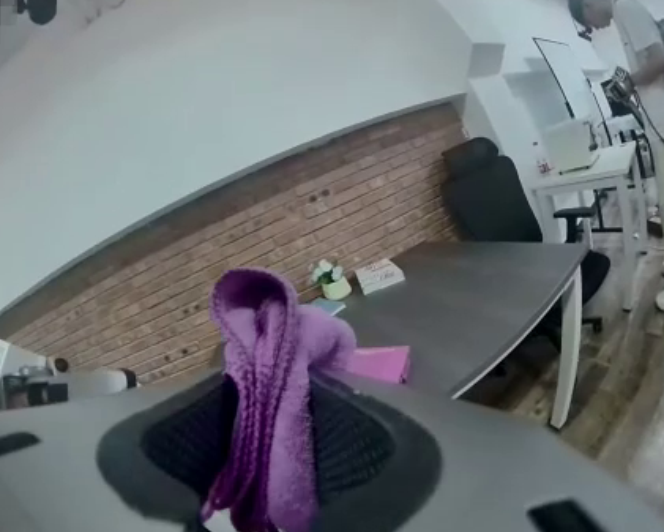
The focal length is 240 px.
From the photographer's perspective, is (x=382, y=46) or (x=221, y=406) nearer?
(x=221, y=406)

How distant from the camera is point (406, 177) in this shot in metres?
1.268

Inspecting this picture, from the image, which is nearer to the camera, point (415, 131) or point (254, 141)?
point (254, 141)

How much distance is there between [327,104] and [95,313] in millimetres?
1554

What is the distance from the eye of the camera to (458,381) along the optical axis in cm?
41.6

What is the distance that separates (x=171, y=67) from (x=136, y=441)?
4.405 feet

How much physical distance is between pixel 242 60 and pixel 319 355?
49.80 inches

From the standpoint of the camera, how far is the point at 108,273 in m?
0.829

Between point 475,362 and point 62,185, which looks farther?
point 62,185

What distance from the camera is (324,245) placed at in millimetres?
1156

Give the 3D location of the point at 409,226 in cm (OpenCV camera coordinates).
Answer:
(42.0, -20.7, 129.2)

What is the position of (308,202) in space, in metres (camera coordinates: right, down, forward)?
(-0.107, -0.303, 1.114)

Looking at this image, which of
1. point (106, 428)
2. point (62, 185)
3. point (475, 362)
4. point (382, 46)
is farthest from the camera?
point (382, 46)

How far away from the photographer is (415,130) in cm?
126.9

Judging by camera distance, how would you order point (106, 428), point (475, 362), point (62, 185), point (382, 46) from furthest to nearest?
point (382, 46)
point (62, 185)
point (475, 362)
point (106, 428)

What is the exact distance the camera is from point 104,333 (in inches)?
33.15

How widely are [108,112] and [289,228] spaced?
1043 millimetres

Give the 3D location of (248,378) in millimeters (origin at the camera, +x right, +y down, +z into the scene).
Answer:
(-32, 46, 87)

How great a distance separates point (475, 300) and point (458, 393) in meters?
0.290

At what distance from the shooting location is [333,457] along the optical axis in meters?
0.084

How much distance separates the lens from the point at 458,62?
1.168 meters

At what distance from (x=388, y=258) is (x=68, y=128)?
5.775 feet

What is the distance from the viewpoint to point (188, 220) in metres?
0.943
